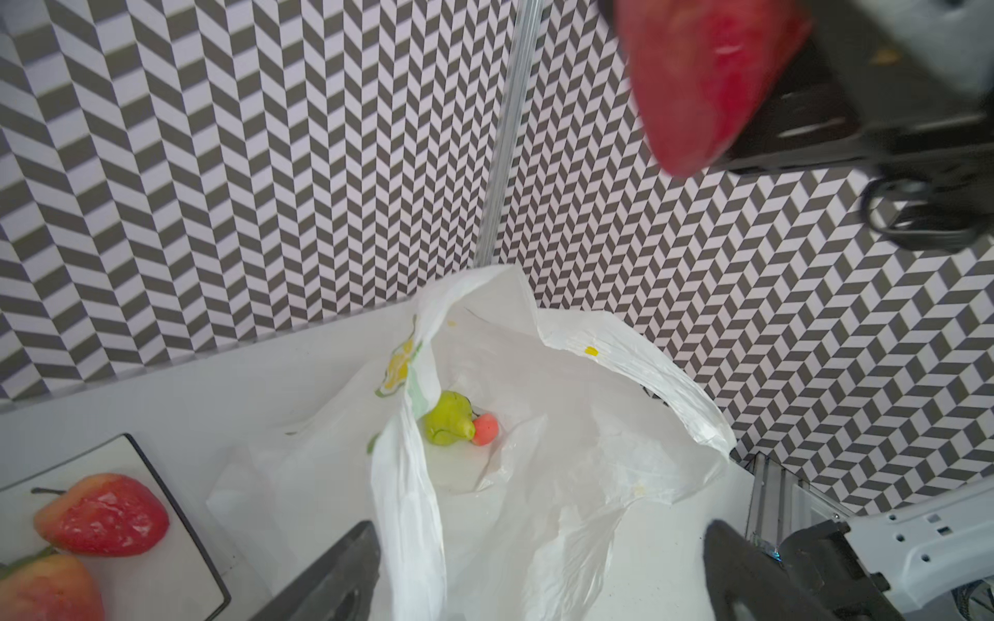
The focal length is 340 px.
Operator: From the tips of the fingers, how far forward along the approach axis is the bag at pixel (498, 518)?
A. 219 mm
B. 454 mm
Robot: A. 219 mm
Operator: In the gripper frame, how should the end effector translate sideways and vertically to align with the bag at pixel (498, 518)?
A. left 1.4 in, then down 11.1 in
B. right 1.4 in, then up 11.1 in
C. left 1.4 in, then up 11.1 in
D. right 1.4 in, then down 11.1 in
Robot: A. left 1.4 in, then down 11.1 in
